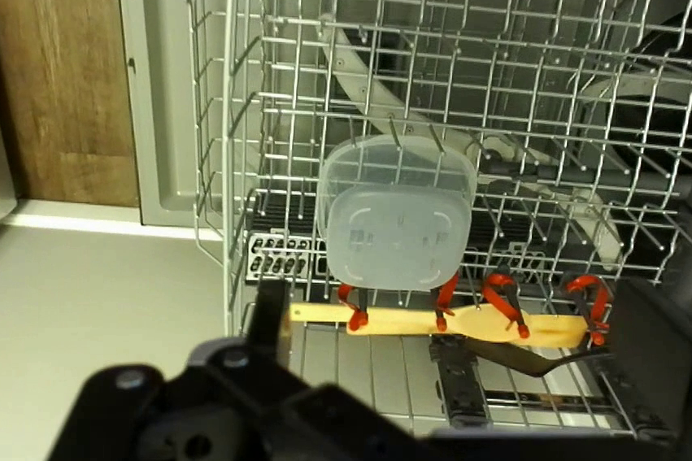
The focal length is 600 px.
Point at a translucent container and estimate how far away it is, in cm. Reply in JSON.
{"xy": [397, 187], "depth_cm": 55.8}
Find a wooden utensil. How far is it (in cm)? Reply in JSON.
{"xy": [480, 323], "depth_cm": 71.5}
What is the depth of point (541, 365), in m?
0.71
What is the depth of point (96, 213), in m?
1.29
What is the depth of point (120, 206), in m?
1.31
